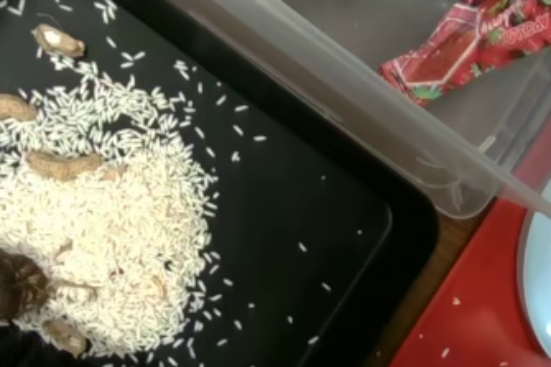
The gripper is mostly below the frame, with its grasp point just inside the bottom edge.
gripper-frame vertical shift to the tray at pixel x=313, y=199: 8.0 centimetres down
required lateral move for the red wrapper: right
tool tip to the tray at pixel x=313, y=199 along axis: 20.3 centimetres
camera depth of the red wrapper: 31.9 centimetres
